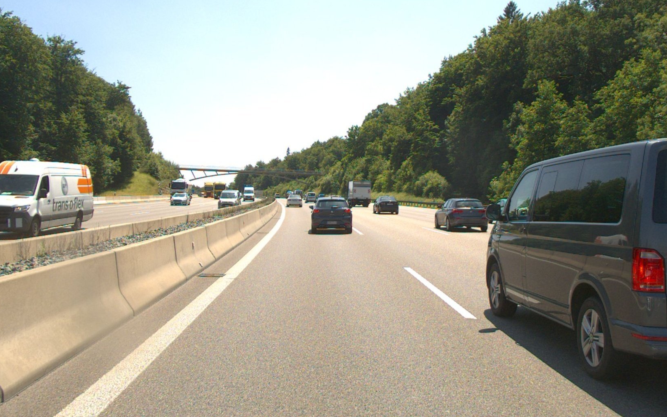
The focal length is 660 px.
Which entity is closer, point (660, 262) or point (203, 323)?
point (660, 262)

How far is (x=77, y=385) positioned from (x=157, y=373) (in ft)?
2.16

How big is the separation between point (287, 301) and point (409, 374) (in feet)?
13.4

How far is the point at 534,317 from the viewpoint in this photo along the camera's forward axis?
732cm

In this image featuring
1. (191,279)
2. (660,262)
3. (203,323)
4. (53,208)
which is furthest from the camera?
(53,208)

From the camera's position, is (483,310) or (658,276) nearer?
(658,276)

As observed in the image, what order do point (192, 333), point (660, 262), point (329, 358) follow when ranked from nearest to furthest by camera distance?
1. point (660, 262)
2. point (329, 358)
3. point (192, 333)

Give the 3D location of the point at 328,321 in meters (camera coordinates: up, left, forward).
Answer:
(-1.32, 0.07, 8.12)

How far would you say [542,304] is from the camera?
709cm

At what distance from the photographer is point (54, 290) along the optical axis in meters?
6.23

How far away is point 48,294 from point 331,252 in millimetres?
12256

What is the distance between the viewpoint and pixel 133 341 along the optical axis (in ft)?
22.9

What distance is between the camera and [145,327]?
776cm

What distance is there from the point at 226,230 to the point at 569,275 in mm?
13590

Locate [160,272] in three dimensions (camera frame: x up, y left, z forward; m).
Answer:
(-0.98, 2.76, 10.51)

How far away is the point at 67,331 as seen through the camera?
6311mm

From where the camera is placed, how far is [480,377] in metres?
5.69

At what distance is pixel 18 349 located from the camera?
17.6ft

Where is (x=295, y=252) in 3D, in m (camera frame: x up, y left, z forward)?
(-1.15, 1.06, 18.28)

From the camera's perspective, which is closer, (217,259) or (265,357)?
(265,357)

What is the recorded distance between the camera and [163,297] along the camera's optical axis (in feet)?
32.6

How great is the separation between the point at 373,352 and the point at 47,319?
10.2 feet

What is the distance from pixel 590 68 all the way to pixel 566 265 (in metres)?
79.8
